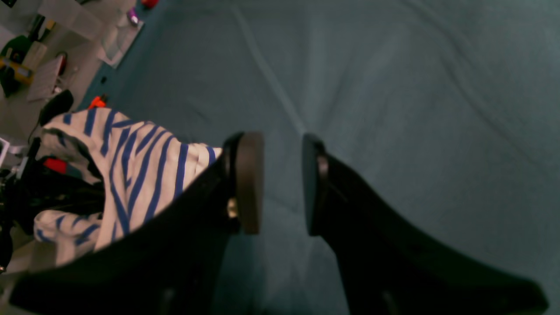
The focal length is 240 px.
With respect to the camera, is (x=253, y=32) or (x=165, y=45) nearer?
(x=253, y=32)

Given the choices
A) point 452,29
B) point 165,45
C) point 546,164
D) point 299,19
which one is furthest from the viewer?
point 165,45

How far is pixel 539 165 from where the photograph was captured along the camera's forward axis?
148 millimetres

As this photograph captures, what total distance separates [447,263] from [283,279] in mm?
173

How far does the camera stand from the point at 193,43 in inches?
14.10

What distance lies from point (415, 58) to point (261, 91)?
15.1cm

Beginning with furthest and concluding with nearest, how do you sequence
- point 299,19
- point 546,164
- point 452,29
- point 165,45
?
point 165,45, point 299,19, point 452,29, point 546,164

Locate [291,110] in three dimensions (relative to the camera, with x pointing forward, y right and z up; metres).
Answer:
(0.243, 0.010, 0.048)

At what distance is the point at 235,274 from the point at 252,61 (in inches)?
9.29

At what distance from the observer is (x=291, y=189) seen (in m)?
0.220

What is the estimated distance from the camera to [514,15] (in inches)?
6.94

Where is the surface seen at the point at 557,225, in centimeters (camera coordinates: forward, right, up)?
(13.7, 16.2, -4.0)

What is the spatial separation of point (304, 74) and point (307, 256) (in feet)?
0.576

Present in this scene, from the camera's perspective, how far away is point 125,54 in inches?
17.76

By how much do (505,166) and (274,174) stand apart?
17.1 centimetres

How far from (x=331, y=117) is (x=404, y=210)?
0.323ft

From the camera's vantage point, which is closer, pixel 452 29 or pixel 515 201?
pixel 515 201

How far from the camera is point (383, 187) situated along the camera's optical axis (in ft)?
0.607

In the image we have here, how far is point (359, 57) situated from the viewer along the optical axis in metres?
0.225

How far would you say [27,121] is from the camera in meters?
0.613

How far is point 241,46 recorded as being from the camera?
308 mm

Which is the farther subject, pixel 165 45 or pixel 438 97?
pixel 165 45

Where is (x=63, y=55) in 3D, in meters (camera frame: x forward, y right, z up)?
(0.619, -0.570, 0.268)
